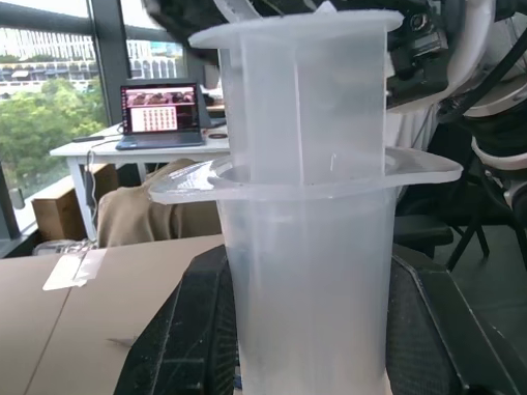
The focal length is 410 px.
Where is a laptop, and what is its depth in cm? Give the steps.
Pixel: (160, 111)
Endpoints: (122, 116), (198, 113)
Apparent span = √((198 - 122)² + (116 - 113)²) = 76 px
True span ≈ 25.2 cm
Distance from the camera = focal length × true span / apparent span = 410 × 25.2 / 76 = 135.9 cm
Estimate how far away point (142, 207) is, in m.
0.71
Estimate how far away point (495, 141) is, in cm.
25.5
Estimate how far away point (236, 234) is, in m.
0.08
